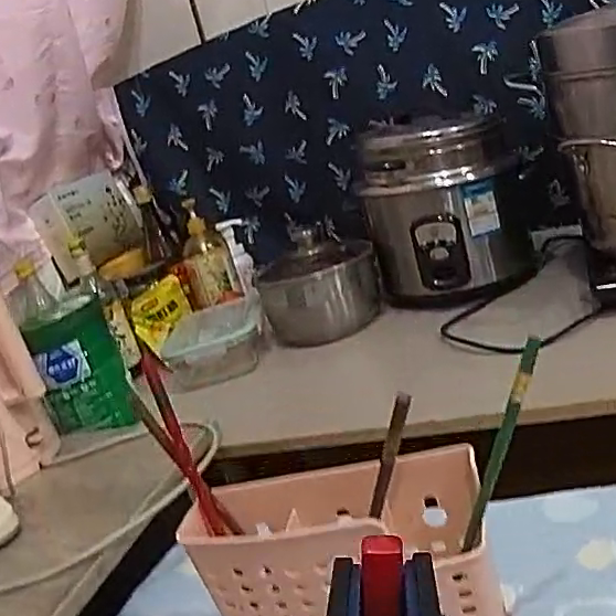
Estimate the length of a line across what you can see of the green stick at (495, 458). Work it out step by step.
True size ≈ 13.6 cm
Edges: (466, 551), (535, 337)
Apparent size = sqrt((535 - 466)^2 + (551 - 337)^2) = 225 px
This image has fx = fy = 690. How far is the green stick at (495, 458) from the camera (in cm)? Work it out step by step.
Distance from the camera = focal length * true size / apparent size = 690 * 13.6 / 225 = 41.7 cm
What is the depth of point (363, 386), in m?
0.822
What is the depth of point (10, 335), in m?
0.707
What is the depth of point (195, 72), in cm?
115.4
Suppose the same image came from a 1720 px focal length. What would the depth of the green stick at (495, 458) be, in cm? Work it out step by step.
Distance from the camera = focal length * true size / apparent size = 1720 * 13.6 / 225 = 104.0 cm
